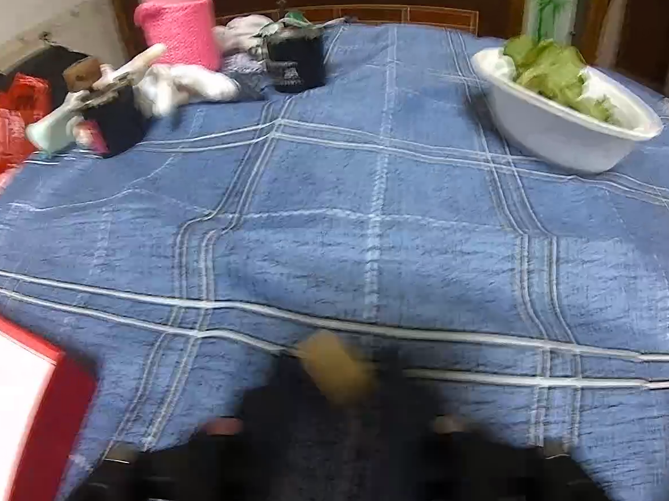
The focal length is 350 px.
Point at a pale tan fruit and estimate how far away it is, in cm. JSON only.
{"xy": [336, 364], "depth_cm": 11.0}
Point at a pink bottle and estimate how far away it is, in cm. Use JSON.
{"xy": [176, 17], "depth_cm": 26.8}
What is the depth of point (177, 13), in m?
0.265
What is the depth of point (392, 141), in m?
0.219
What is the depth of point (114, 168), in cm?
23.3
